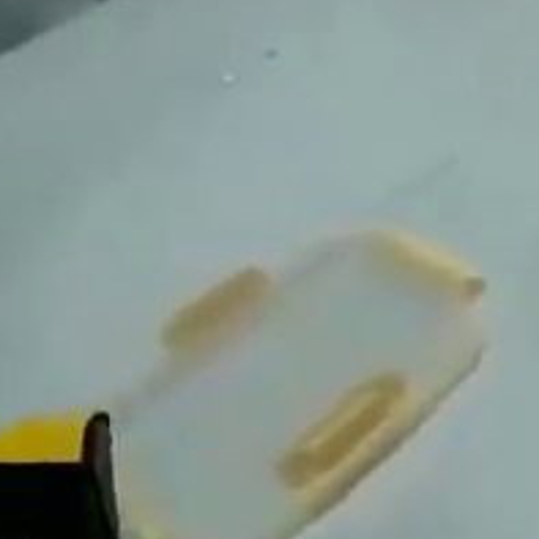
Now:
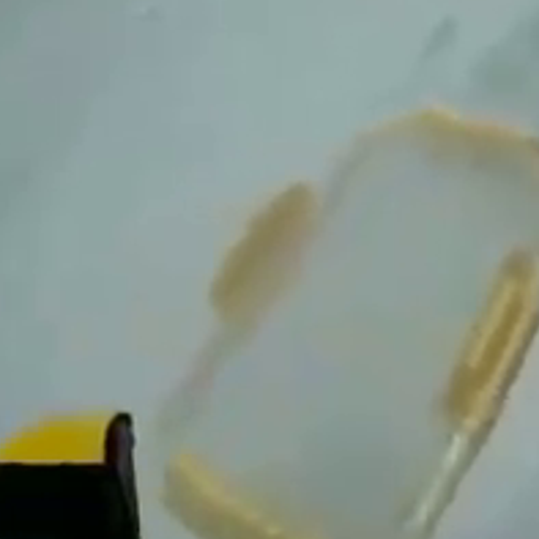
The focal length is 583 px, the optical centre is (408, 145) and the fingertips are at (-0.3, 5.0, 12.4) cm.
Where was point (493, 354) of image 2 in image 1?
[340, 446]
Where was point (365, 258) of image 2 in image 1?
[292, 343]
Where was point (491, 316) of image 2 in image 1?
[341, 416]
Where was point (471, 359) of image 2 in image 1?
[310, 445]
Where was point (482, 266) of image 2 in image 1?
[357, 376]
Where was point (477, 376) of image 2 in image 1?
[316, 459]
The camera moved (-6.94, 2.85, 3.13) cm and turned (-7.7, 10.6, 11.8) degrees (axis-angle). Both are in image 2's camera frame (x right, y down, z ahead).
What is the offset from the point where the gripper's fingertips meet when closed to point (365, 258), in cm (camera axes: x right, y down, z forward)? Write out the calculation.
In image 1: (292, 343)
Lens distortion: large, but it mostly cancels out here
With the camera's turn undone = (292, 343) rotated by (7.7, -10.6, -11.8) degrees = (218, 297)
Disparity in x = 218 - 365 = -147 px
Pixels from centre = 218 - 408 = -190 px
Depth = (focal length × move right - pixels from centre × move ahead) / disparity = (583 × (-6.94) - (-190) × 3.13) / (-147) = (-4046.02 - (-594.7)) / (-147) = -3451.32 / (-147) = 23.5 cm
Right of the camera = (x - centre x) × depth / focal length = (365 - 408) × 23.5 / 583 = -1.7 cm
Down from the camera = (y - centre y) × depth / focal length = (258 - 145) × 23.5 / 583 = 4.6 cm
From the fingertips = (right, down, depth) - fingertips = (-1.7, 4.6, 23.5) - (-0.3, 5.0, 12.4) = (-1.4, -0.4, 11.1) cm
Between the fingers? no
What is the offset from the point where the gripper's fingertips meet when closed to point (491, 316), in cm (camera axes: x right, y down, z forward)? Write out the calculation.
In image 1: (341, 416)
Lens distortion: large, but it mostly cancels out here
With the camera's turn undone = (341, 416) rotated by (7.7, -10.6, -11.8) degrees = (284, 351)
Disparity in x = 284 - 491 = -207 px
Pixels from centre = 284 - 408 = -124 px
Depth = (focal length × move right - pixels from centre × move ahead) / disparity = (583 × (-6.94) - (-124) × 3.13) / (-207) = (-4046.02 - (-388.12)) / (-207) = -3657.9 / (-207) = 17.7 cm
Right of the camera ≈ 2.6 cm
Down from the camera ≈ 5.4 cm
From the fingertips = (right, down, depth) - fingertips = (2.6, 5.4, 17.7) - (-0.3, 5.0, 12.4) = (2.9, 0.4, 5.3) cm
Between the fingers? no
